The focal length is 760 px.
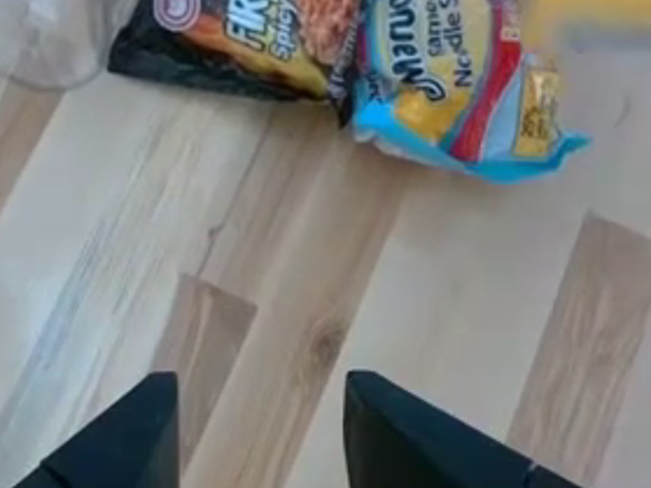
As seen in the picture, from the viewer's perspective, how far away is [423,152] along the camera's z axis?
1.195 feet

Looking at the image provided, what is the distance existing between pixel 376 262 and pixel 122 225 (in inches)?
5.00

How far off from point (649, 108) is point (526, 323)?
14.1 centimetres

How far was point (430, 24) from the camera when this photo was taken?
1.204 feet

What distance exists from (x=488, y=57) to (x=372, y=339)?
14.1 centimetres

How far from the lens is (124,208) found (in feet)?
1.190

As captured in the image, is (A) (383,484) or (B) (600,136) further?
(B) (600,136)

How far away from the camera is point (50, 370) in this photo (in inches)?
13.19

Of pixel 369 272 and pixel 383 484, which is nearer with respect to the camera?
pixel 383 484

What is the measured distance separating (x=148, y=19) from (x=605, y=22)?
0.222 m

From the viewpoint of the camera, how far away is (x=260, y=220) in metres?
0.377

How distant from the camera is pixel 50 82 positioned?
1.212 ft

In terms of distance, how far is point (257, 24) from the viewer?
0.362 metres

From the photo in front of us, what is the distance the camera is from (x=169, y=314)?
0.355 metres

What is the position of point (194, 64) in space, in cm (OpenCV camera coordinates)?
(-6.6, -8.9, 37.2)

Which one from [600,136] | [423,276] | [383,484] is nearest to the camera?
[383,484]

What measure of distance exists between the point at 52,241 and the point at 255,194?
0.337 ft

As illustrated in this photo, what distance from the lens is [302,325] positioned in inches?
14.49

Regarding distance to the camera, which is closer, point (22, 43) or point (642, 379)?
point (22, 43)

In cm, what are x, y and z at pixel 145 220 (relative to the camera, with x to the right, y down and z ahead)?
(-8.9, -1.2, 36.4)

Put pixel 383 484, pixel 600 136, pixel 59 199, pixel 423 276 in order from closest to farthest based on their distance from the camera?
pixel 383 484
pixel 59 199
pixel 423 276
pixel 600 136

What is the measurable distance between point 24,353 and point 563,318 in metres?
0.265

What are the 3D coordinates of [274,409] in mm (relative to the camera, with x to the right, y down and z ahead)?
(-25, 78, 355)
